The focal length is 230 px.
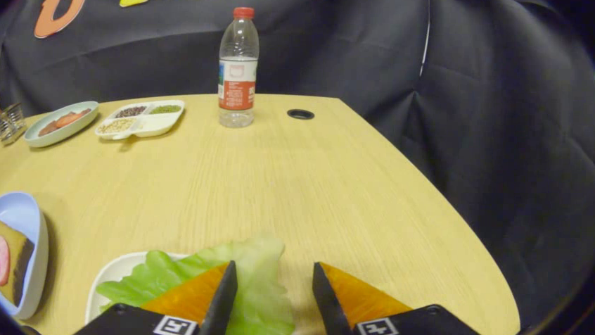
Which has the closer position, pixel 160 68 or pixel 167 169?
pixel 167 169

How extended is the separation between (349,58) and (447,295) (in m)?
0.776

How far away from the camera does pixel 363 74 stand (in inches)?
27.93

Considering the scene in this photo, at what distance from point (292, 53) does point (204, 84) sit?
303 mm

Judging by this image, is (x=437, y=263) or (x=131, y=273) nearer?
(x=131, y=273)

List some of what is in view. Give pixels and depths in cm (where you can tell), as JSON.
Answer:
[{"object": "leafy greens", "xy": [256, 305], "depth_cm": 12.2}, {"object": "bread", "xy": [13, 260]}, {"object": "white tray", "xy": [108, 276]}, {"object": "blue plate", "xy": [31, 220]}, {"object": "tabletop", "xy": [285, 186], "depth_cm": 25.8}]

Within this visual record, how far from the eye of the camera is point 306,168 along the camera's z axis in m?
0.297

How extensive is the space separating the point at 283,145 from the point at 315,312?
272mm

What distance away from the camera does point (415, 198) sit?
0.870 feet

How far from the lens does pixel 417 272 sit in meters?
0.163

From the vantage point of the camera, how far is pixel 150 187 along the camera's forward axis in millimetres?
220

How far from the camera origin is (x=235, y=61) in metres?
0.312

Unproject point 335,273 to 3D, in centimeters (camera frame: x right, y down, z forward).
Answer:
(2.4, 7.5, 12.5)

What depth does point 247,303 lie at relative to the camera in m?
0.122

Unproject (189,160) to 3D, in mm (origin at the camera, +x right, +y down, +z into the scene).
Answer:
(-144, -12, 280)

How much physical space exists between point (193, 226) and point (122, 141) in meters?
0.262

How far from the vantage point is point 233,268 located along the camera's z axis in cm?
13.3

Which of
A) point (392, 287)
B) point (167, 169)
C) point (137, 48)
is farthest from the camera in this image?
point (137, 48)
